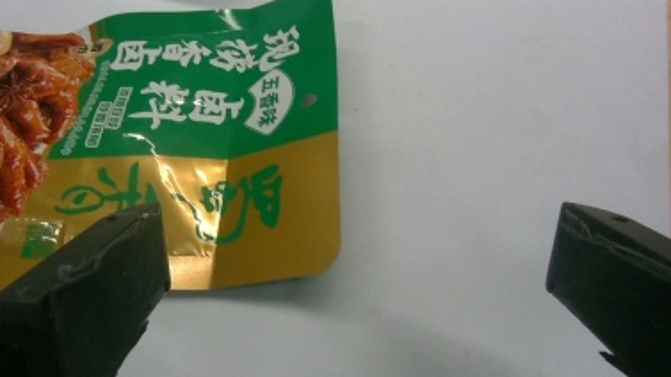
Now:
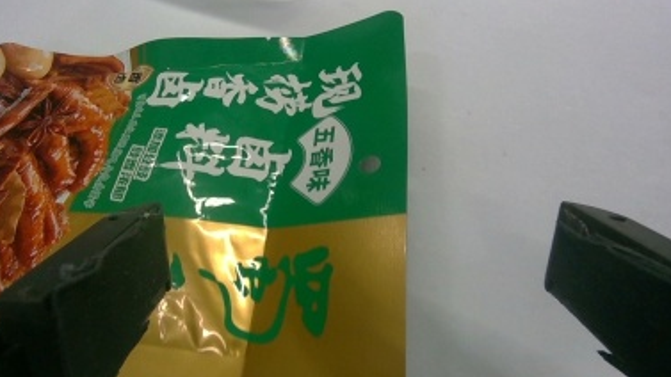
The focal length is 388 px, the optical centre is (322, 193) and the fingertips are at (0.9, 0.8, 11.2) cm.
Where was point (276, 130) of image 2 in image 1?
[229, 84]
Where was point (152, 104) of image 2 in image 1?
[115, 68]
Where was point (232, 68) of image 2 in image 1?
[186, 36]
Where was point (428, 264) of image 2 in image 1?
[360, 178]
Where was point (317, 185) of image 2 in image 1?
[267, 121]
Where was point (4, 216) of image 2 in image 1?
out of view
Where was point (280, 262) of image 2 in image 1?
[239, 182]
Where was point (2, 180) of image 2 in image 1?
out of view
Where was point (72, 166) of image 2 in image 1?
[45, 123]
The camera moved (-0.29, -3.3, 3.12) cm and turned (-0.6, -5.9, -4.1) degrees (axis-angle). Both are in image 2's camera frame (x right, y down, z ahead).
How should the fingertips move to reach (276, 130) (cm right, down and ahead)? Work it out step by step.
Match in image 1: (229, 84)
Lens distortion: small
With the camera's turn undone = (229, 84) rotated by (0.6, 5.9, 4.1) degrees = (278, 77)
Shift in y = 77 - 130 = -53 px
Pixels from centre = 77 - 193 = -116 px
Depth = (focal length * move down - pixels from centre * move ahead) / shift = (388 * (-3.3) - (-116) * 3.12) / (-53) = (-1280.4 - (-361.92)) / (-53) = -918.48 / (-53) = 17.3 cm
Right of the camera = (x - centre x) * depth / focal length = (276 - 322) * 17.3 / 388 = -2.1 cm
Down from the camera = (y - centre y) * depth / focal length = (130 - 193) * 17.3 / 388 = -2.8 cm
Offset = (right, down, depth) - fingertips = (-2.1, -2.8, 17.3) - (0.9, 0.8, 11.2) = (-3.0, -3.6, 6.1) cm
Between the fingers? no
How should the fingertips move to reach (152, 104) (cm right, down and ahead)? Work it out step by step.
Match in image 1: (115, 68)
Lens distortion: small
With the camera's turn undone = (115, 68) rotated by (0.6, 5.9, 4.1) degrees = (172, 57)
Shift in y = 57 - 104 = -47 px
Pixels from centre = 57 - 193 = -136 px
Depth = (focal length * move down - pixels from centre * move ahead) / shift = (388 * (-3.3) - (-136) * 3.12) / (-47) = (-1280.4 - (-424.32)) / (-47) = -856.08 / (-47) = 18.2 cm
Right of the camera = (x - centre x) * depth / focal length = (152 - 322) * 18.2 / 388 = -8.0 cm
Down from the camera = (y - centre y) * depth / focal length = (104 - 193) * 18.2 / 388 = -4.2 cm
Offset = (right, down, depth) - fingertips = (-8.0, -4.2, 18.2) - (0.9, 0.8, 11.2) = (-8.9, -5.0, 7.0) cm
Between the fingers? no
